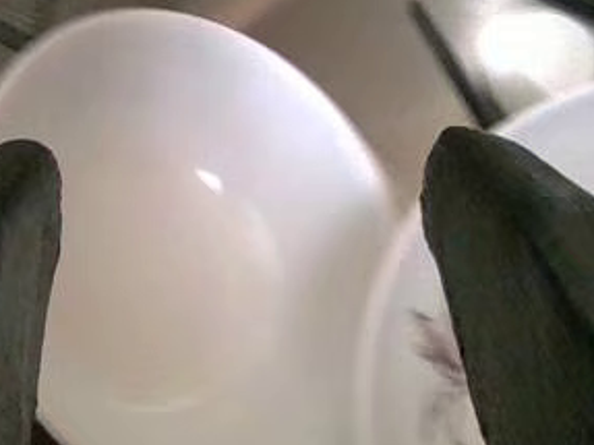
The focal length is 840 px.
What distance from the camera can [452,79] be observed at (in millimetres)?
289

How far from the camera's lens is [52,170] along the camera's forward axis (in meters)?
0.096

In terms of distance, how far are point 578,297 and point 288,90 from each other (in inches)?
6.52

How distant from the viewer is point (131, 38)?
215mm

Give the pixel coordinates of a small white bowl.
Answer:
(181, 261)

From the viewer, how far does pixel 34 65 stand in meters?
0.197

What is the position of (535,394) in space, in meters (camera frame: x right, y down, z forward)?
(0.021, 0.015, 0.081)

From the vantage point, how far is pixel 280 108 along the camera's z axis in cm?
23.3

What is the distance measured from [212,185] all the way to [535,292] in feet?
0.553

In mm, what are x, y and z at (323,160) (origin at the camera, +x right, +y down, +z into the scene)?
(7, -17, 232)

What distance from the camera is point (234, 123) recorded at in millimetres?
236

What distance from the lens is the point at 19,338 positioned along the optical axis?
77 millimetres

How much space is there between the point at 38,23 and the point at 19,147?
0.394 feet

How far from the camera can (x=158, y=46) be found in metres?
0.220

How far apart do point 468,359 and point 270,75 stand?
0.143m
